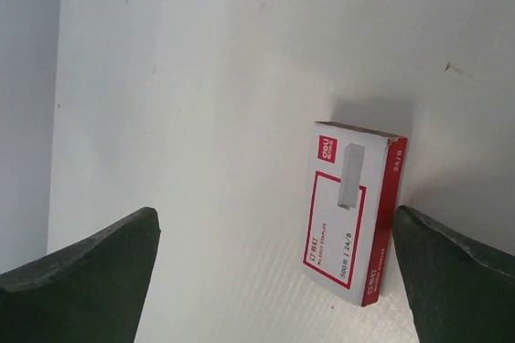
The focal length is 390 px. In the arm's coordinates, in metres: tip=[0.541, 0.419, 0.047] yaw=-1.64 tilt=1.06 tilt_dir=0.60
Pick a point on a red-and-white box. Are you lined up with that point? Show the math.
Red-and-white box: pixel (359, 155)
Going straight down, the gripper lands at: (319, 203)
Error right in the image ≈ 0.019 m
Error up in the image ≈ 0.022 m
Image right, in the arm's axes = (cos(yaw), sin(yaw)) = (cos(-1.64), sin(-1.64)) = (-0.069, -0.998)
Image up, in the arm's axes = (-sin(yaw), cos(yaw)) = (0.998, -0.069)
Move = error right × image right + error up × image up = 0.019 × (-0.069, -0.998) + 0.022 × (0.998, -0.069) = (0.021, -0.020) m
Goal = tip + move = (0.541, 0.419) + (0.021, -0.020) = (0.562, 0.399) m
Length of the move = √(0.021² + (-0.020)²) = 0.029 m
Lined up (within 0.02 m)? 0.029 ≥ 0.02, so no
